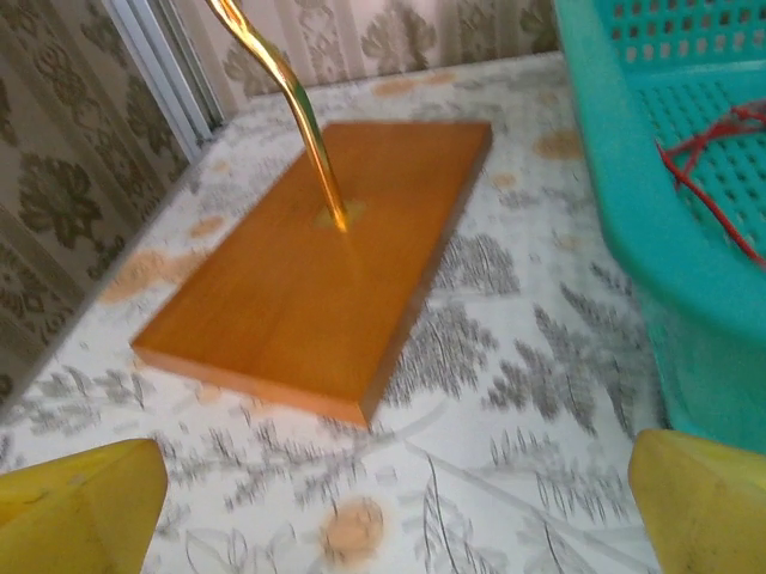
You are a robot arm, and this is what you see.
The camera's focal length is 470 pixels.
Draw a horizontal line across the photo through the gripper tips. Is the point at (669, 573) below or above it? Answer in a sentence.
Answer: In the photo, the point at (669, 573) is below the gripper tips.
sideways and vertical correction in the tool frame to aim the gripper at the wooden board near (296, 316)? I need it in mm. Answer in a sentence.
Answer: Move the gripper 42 mm to the left and 29 mm down.
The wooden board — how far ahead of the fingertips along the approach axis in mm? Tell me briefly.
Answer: 110 mm ahead.
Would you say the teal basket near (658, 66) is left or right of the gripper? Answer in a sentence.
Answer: For the teal basket, it's right.
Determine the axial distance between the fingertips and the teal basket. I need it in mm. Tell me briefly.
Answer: The teal basket: 279 mm.
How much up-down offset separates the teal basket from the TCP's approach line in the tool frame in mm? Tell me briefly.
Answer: Just 70 mm up.
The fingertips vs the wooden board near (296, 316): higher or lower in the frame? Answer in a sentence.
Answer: In the frame, the fingertips appear lower than the wooden board near (296, 316).
